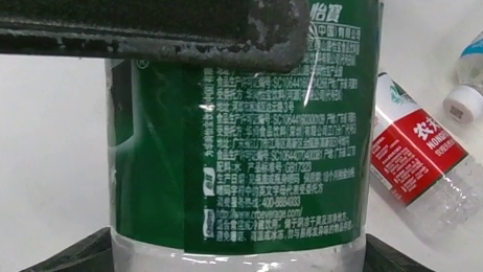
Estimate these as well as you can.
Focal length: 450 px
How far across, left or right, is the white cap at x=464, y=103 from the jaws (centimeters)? right by 18.0
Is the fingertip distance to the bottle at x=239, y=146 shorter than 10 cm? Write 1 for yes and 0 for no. 1
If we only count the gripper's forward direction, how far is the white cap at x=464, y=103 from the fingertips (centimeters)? 19.8
